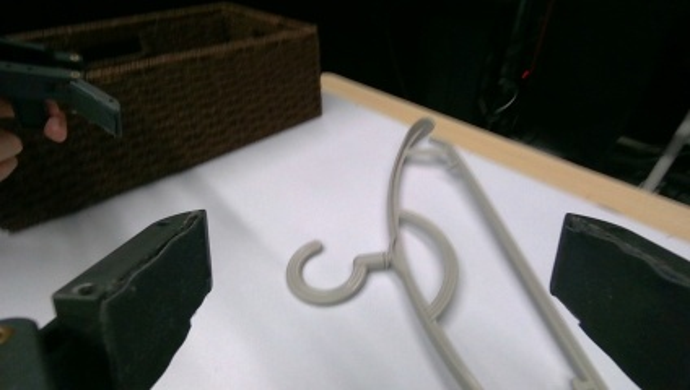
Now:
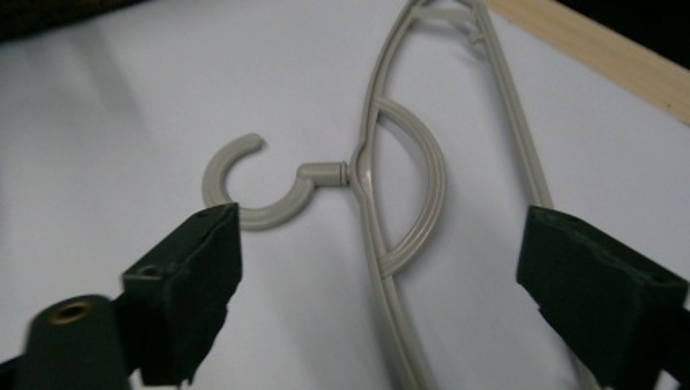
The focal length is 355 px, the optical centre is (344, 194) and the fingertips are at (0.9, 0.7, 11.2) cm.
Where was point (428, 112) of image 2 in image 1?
[432, 215]
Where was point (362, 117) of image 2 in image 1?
[388, 222]
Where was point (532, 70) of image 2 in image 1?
[494, 182]
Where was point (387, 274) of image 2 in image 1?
[432, 319]
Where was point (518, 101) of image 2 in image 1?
[489, 202]
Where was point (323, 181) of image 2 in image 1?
[372, 265]
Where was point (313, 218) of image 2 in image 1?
[369, 294]
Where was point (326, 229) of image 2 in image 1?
[380, 299]
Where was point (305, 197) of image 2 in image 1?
[361, 278]
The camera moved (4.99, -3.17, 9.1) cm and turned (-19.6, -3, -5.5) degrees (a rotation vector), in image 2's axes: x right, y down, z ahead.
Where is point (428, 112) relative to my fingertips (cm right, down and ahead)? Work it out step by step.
In image 1: (432, 215)
Lens distortion: small
Without the rotation = (432, 215) rotated by (19.6, 3, 5.5) degrees = (459, 100)
Shift in x = 459 - 428 = 31 px
Pixels from centre = 459 - 344 = 115 px
Depth = (focal length * move right - pixels from centre * move ahead) / shift = (355 * 4.99 - 115 * 9.1) / 31 = (1771.45 - 1046.5) / 31 = 724.95 / 31 = 23.4 cm
Right of the camera = (x - centre x) * depth / focal length = (428 - 344) * 23.4 / 355 = 5.5 cm
Down from the camera = (y - centre y) * depth / focal length = (112 - 194) * 23.4 / 355 = -5.4 cm
From the fingertips = (right, down, depth) - fingertips = (5.5, -5.4, 23.4) - (0.9, 0.7, 11.2) = (4.6, -6.1, 12.2) cm
Between the fingers? no
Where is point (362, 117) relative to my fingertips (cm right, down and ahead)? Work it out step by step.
In image 1: (388, 222)
Lens distortion: small
Without the rotation = (388, 222) rotated by (19.6, 3, 5.5) degrees = (412, 103)
Shift in x = 412 - 362 = 50 px
Pixels from centre = 412 - 344 = 68 px
Depth = (focal length * move right - pixels from centre * move ahead) / shift = (355 * 4.99 - 68 * 9.1) / 50 = (1771.45 - 618.8) / 50 = 1152.65 / 50 = 23.1 cm
Right of the camera = (x - centre x) * depth / focal length = (362 - 344) * 23.1 / 355 = 1.2 cm
Down from the camera = (y - centre y) * depth / focal length = (117 - 194) * 23.1 / 355 = -5.0 cm
From the fingertips = (right, down, depth) - fingertips = (1.2, -5.0, 23.1) - (0.9, 0.7, 11.2) = (0.3, -5.7, 11.9) cm
Between the fingers? no
